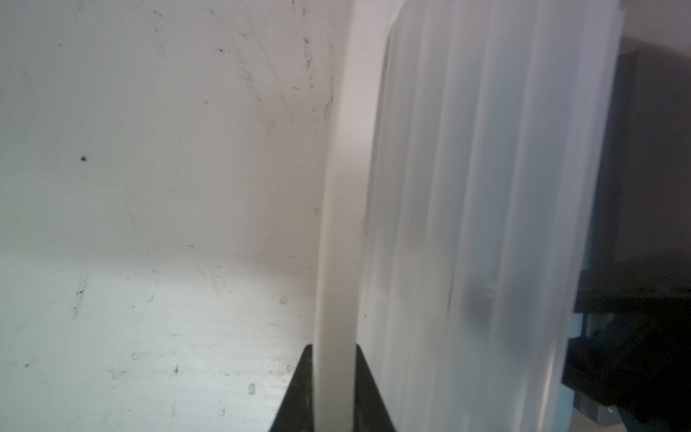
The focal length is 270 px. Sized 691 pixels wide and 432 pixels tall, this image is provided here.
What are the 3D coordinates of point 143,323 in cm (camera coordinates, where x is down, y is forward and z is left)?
(4.6, 12.0, 9.4)

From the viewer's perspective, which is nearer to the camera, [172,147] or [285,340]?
[172,147]

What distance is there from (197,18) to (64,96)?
6.3cm

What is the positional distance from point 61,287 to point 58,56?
0.300 feet

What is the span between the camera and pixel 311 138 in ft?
0.43

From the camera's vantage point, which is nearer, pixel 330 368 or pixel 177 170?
pixel 330 368

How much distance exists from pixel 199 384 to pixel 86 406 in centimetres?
4.7

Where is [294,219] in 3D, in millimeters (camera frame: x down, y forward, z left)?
(1, 133, 26)

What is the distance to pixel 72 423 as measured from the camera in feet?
0.39

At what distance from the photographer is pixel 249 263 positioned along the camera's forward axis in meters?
0.13

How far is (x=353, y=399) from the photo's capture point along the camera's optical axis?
0.222 ft

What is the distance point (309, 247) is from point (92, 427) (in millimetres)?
124

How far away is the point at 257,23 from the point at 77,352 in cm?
16.1

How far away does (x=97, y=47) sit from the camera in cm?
10.6

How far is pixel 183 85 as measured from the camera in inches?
4.54

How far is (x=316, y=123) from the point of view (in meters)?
0.13

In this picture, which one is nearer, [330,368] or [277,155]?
[330,368]

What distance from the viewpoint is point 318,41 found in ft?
0.42

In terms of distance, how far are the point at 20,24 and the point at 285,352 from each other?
0.17 meters

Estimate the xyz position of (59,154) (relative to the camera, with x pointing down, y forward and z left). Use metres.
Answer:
(-0.024, 0.106, 0.121)

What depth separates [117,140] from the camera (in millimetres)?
111
